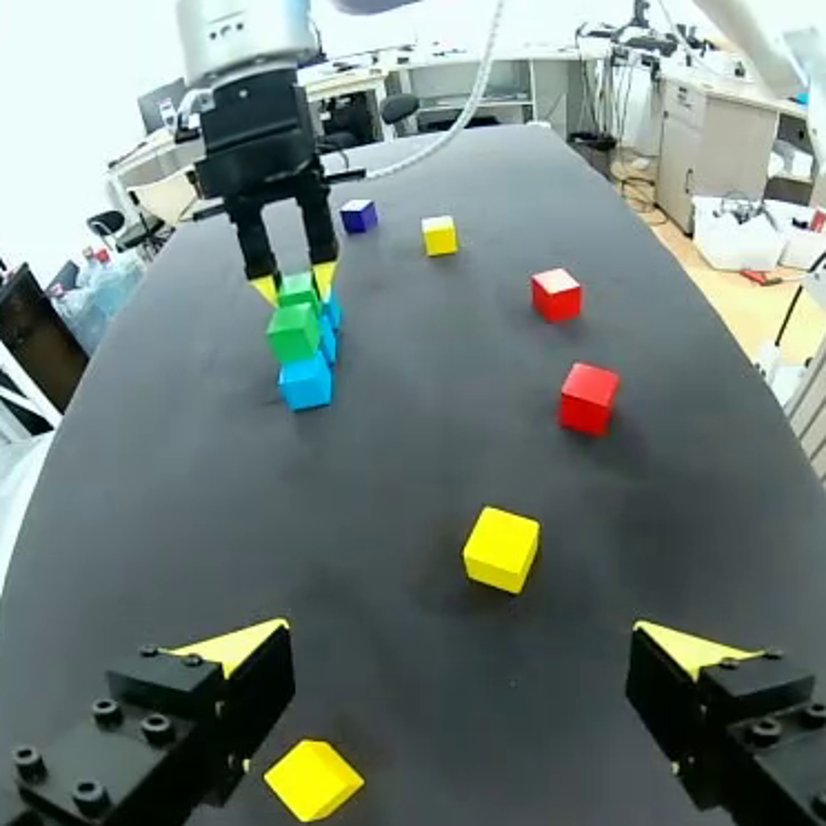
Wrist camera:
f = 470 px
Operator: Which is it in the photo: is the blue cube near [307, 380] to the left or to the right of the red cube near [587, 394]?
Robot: Left
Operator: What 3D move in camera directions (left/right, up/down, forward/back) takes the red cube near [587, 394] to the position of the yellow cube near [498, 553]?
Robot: 2.4 in left, 3.4 in down, 2.1 in back
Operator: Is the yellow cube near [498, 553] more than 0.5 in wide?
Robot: Yep
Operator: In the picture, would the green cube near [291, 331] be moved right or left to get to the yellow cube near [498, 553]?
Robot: Right
